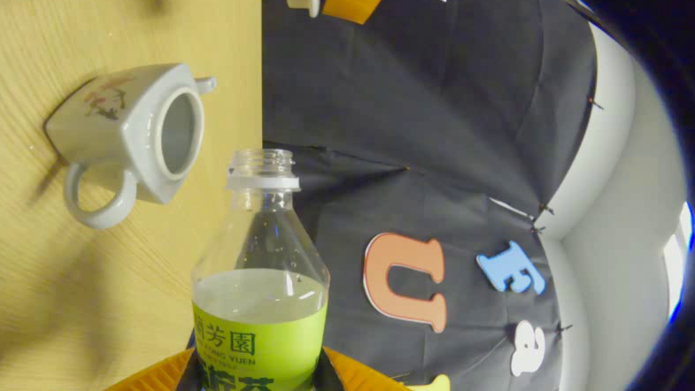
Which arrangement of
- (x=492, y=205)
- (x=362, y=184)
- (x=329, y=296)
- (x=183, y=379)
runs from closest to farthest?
(x=183, y=379) < (x=329, y=296) < (x=362, y=184) < (x=492, y=205)

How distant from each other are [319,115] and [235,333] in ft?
3.15

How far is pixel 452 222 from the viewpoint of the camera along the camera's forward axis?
3.589ft

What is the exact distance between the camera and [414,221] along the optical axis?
1000 mm

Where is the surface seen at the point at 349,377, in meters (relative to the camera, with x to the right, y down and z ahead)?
(0.007, 0.085, 0.097)

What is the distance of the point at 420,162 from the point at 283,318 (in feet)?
3.73

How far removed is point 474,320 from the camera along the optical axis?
0.82 meters

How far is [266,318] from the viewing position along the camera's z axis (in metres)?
0.09

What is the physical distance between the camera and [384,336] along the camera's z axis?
657 mm

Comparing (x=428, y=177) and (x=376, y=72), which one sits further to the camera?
(x=428, y=177)

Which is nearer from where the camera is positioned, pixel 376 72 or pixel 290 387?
pixel 290 387

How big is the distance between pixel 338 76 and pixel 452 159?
602 millimetres

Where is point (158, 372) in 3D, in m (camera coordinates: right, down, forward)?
(-0.072, 0.083, 0.075)

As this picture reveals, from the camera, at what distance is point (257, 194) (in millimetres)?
106

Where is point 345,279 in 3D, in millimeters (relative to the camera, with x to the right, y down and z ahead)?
(3, 253, 730)

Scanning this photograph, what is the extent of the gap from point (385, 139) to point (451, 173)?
36.6cm

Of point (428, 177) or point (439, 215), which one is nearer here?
point (439, 215)

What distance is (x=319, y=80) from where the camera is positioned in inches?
33.66

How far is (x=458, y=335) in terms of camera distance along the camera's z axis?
750 mm

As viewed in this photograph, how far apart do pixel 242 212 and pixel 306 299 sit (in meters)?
0.05

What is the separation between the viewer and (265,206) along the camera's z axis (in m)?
0.11

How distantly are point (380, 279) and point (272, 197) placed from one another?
730 mm

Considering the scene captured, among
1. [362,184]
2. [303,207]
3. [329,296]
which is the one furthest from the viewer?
[362,184]
